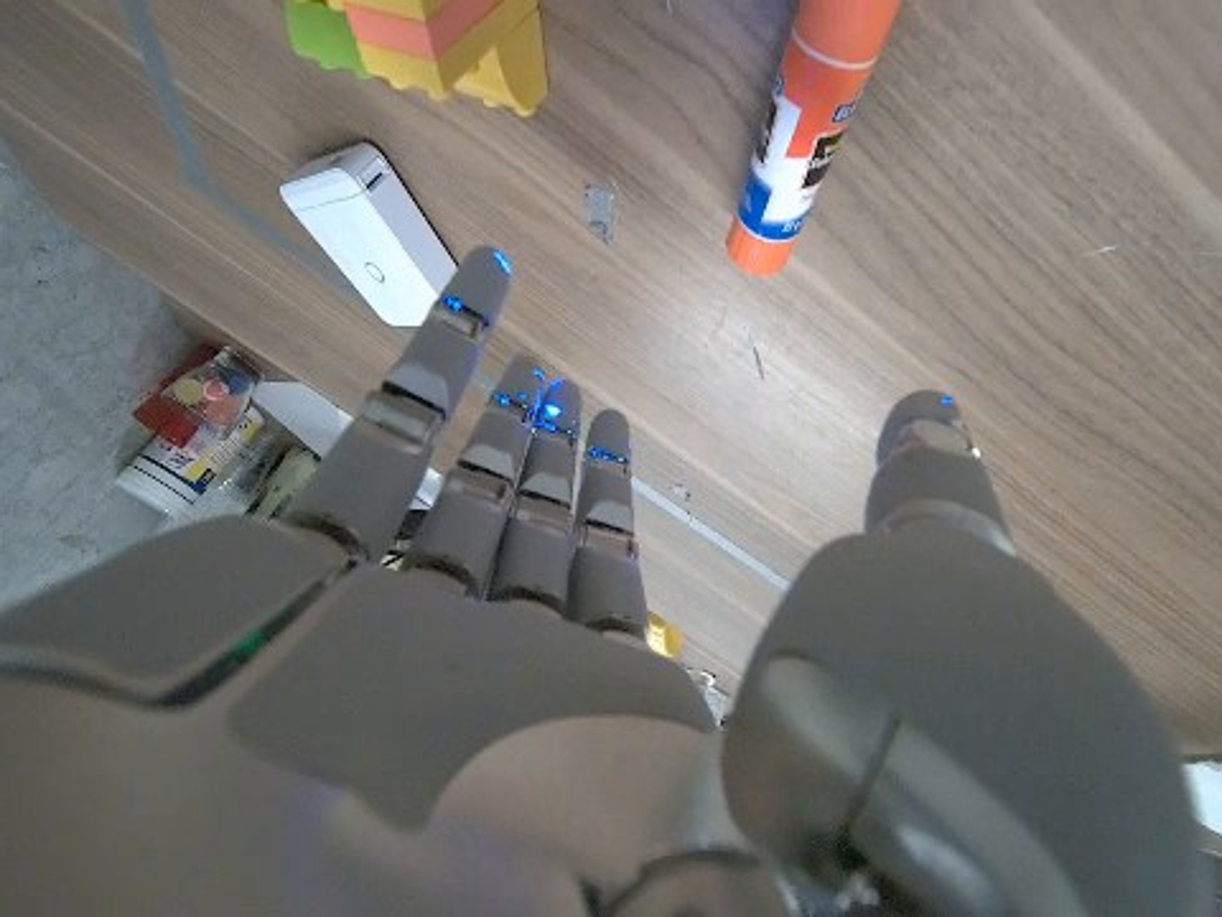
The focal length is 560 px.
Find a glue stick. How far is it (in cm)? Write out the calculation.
Position in the image: (803, 115)
Edge pixels: (770, 113), (837, 143)
Span in the image = √((837 − 770)² + (143 − 113)²) = 73 px
Real span ≈ 2.4 cm
Depth = focal length × real span ÷ span in the image = 560 × 2.4 ÷ 73 = 18.4 cm
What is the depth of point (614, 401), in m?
0.394
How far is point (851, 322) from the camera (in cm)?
26.2
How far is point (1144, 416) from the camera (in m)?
0.235
